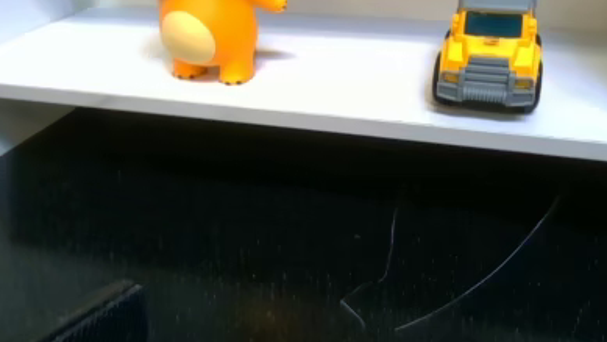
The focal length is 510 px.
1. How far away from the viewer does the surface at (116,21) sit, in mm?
Approx. 513 mm
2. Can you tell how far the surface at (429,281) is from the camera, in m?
Approx. 0.310 m
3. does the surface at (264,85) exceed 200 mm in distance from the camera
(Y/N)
Y
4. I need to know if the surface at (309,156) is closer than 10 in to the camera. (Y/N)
N
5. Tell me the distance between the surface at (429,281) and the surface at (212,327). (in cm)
Approx. 13.2 cm
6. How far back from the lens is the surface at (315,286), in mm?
Approx. 317 mm
